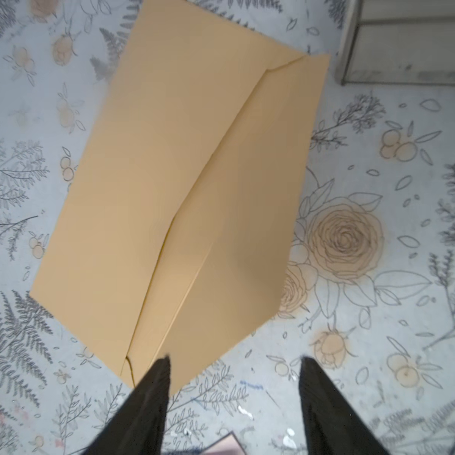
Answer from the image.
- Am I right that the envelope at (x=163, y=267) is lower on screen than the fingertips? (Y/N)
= N
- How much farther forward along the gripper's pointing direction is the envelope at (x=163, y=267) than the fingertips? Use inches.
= 2.9
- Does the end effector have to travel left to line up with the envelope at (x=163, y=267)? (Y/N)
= Y
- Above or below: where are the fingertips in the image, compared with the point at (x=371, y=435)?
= above
